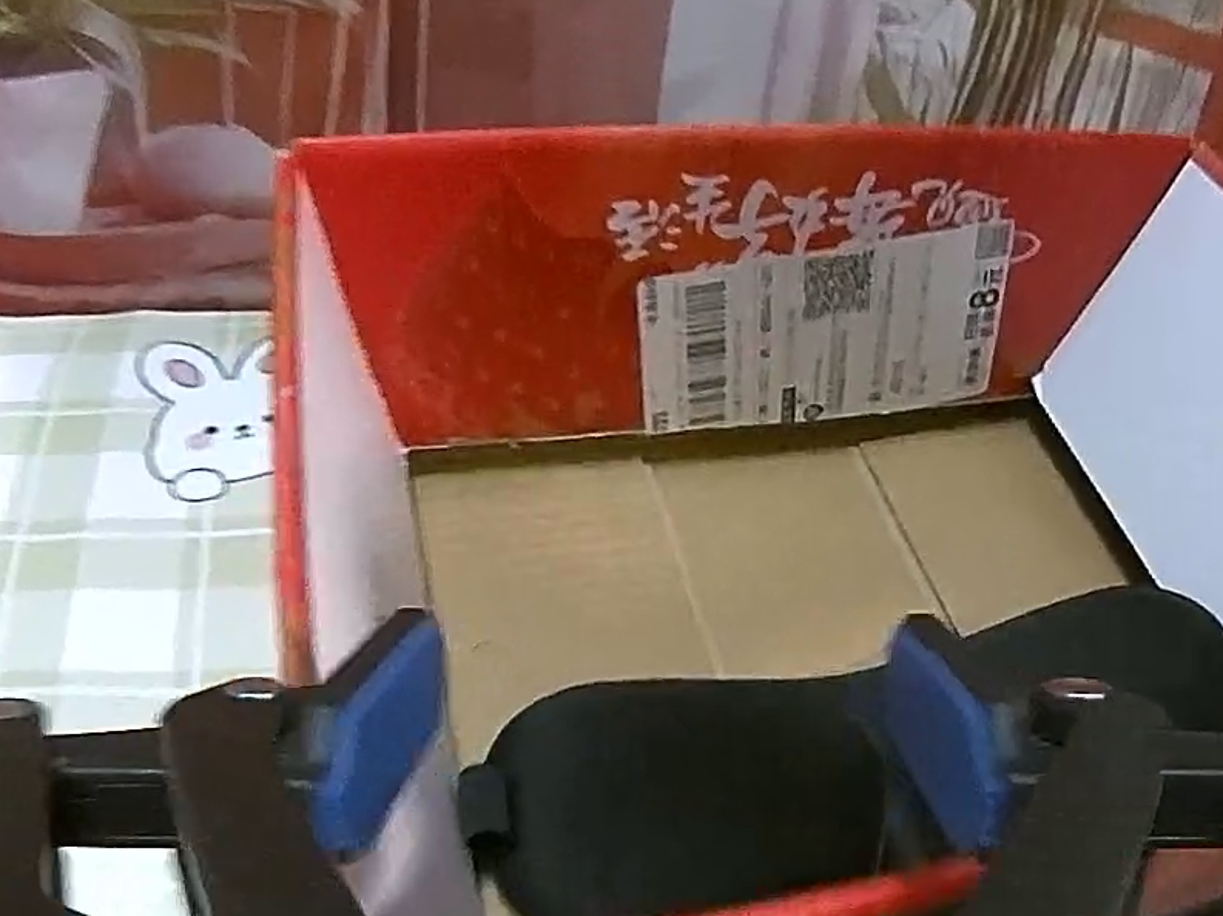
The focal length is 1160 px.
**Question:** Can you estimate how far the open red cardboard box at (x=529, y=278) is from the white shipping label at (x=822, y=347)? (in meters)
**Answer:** 0.105 m

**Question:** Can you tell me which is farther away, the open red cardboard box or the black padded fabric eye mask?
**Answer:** The open red cardboard box

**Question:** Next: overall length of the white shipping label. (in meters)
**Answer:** 0.130 m

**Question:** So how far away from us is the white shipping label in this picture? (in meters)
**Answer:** 0.385 m

